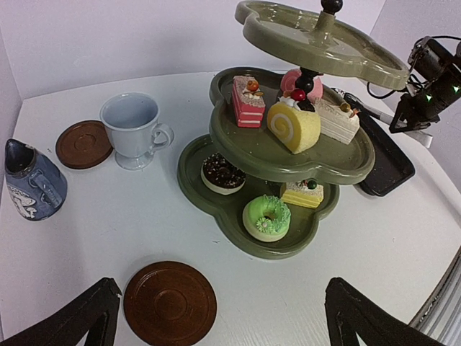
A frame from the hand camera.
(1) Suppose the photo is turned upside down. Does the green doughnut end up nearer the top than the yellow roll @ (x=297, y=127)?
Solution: yes
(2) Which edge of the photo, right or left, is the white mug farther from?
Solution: right
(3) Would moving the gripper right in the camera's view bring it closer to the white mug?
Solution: no
